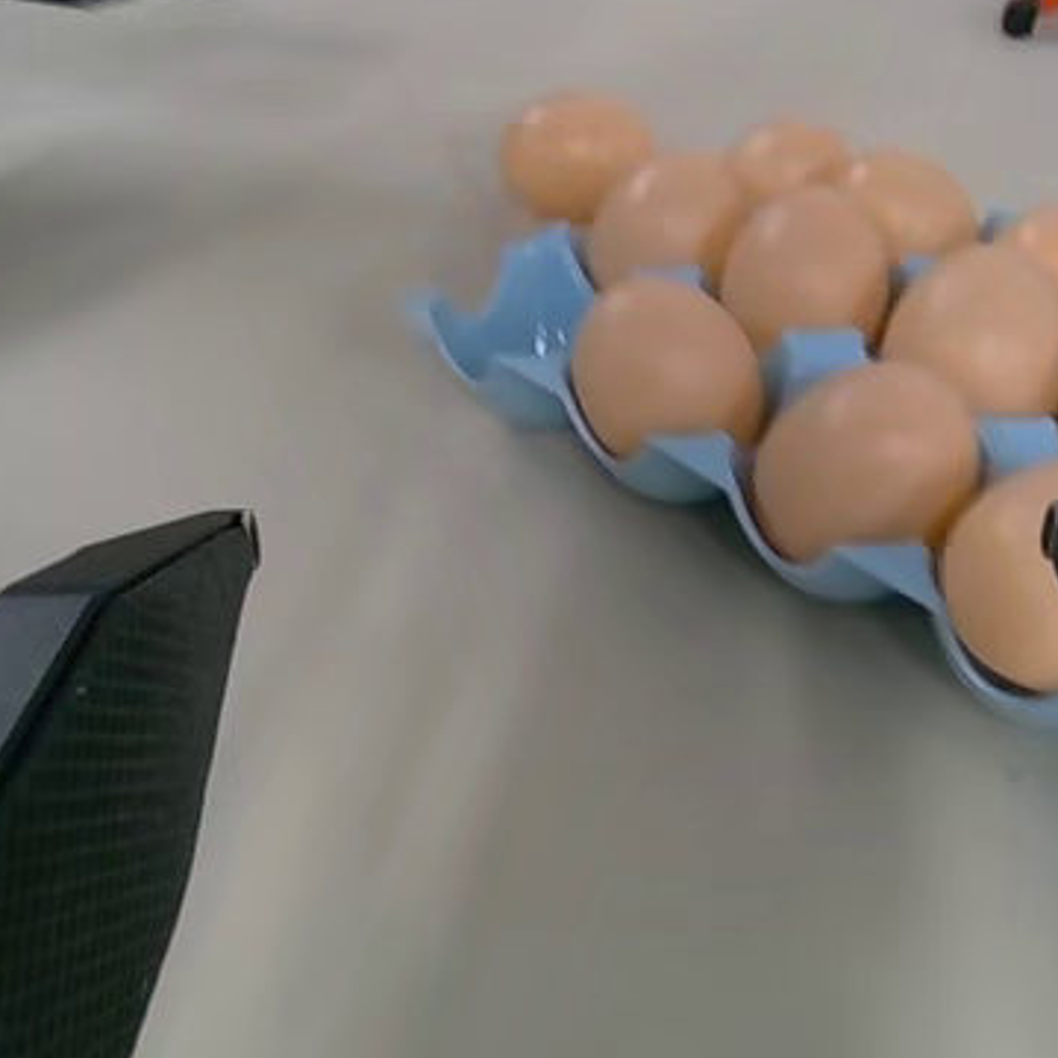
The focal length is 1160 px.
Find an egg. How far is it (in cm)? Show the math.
Pixel: (868, 459)
Endpoints: (753, 472), (977, 446)
Span in the image = √((977 − 753)² + (472 − 446)²) = 226 px
Physical span ≈ 4.3 cm
Depth = focal length × physical span ÷ span in the image = 1160 × 4.3 ÷ 226 = 22.1 cm
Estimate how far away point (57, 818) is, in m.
0.07
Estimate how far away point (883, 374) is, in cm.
23.0
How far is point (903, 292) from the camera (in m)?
0.28
